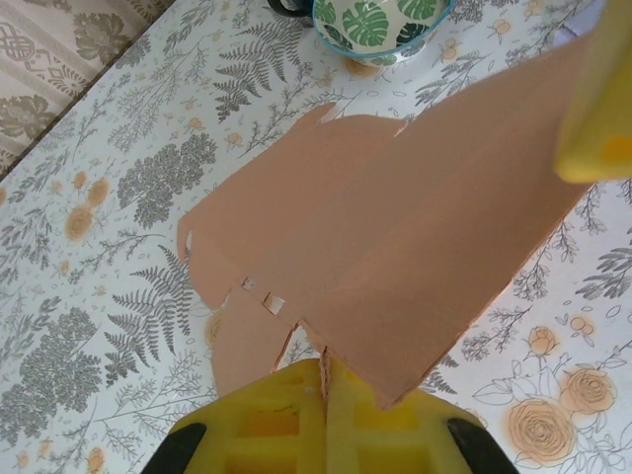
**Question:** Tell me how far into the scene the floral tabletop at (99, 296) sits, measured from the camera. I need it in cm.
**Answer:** around 40 centimetres

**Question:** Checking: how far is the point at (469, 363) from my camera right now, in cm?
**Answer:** around 28 centimetres

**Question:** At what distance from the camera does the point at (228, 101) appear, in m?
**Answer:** around 0.41 metres

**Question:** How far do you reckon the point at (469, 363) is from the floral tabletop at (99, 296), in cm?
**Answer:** around 37 centimetres

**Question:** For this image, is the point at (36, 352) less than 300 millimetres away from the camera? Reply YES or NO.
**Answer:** NO

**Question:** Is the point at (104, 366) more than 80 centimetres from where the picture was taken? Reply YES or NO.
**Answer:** NO

